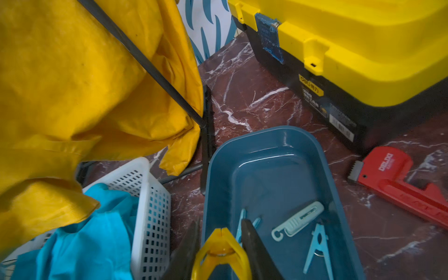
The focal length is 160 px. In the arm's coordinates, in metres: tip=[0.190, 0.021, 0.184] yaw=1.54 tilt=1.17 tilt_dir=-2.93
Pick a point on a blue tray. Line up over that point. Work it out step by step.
Blue tray: at (266, 135)
Spot straight below the gripper: (221, 227)
Offset right in the picture ≈ 0.018 m
Offset up in the picture ≈ 0.136 m
Picture right, in the arm's axes = (cos(yaw), sin(yaw)) = (cos(1.54), sin(1.54)) = (0.031, 1.000)
Picture up, in the arm's axes = (-sin(yaw), cos(yaw)) = (-1.000, 0.031)
Move = offset right * picture right + offset up * picture up = 0.018 * (0.031, 1.000) + 0.136 * (-1.000, 0.031) = (-0.135, 0.022) m
Target = tip + move = (0.190, 0.021) + (-0.135, 0.022) = (0.055, 0.043) m
Length of the move = sqrt((-0.135)^2 + 0.022^2) = 0.137 m
Lined up to begin with (within 0.02 m)? 0.137 >= 0.02, so no
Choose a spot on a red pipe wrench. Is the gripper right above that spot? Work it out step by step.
Red pipe wrench: at (400, 183)
Spot straight below the gripper: (221, 227)
Offset right in the picture ≈ 0.143 m
Offset up in the picture ≈ 0.052 m
Picture right, in the arm's axes = (cos(yaw), sin(yaw)) = (cos(1.54), sin(1.54)) = (0.031, 1.000)
Picture up, in the arm's axes = (-sin(yaw), cos(yaw)) = (-1.000, 0.031)
Move = offset right * picture right + offset up * picture up = 0.143 * (0.031, 1.000) + 0.052 * (-1.000, 0.031) = (-0.048, 0.145) m
Target = tip + move = (0.190, 0.021) + (-0.048, 0.145) = (0.142, 0.166) m
Length of the move = sqrt((-0.048)^2 + 0.145^2) = 0.153 m
Lined up (within 0.02 m)? 0.153 >= 0.02, so no
